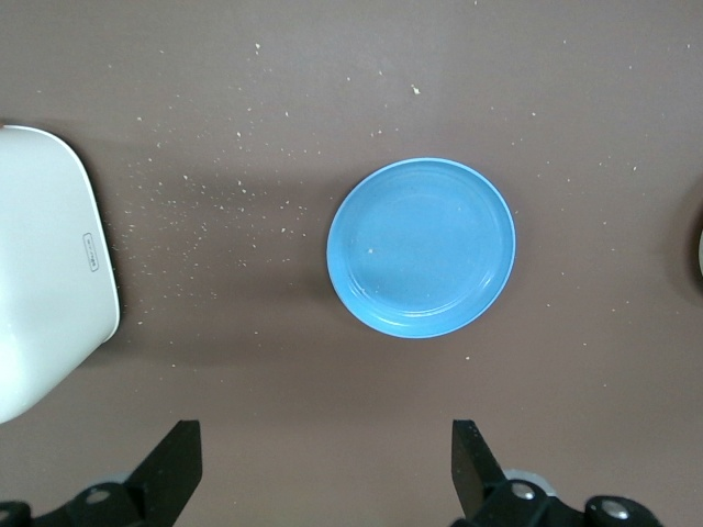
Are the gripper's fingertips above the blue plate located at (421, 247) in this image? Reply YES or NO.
NO.
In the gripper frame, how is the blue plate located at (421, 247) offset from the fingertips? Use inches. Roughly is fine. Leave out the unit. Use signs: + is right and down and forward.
(+3, -2, +12)
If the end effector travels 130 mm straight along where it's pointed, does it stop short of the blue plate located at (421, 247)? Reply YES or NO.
YES.
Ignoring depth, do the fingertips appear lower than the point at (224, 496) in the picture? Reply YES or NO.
NO.
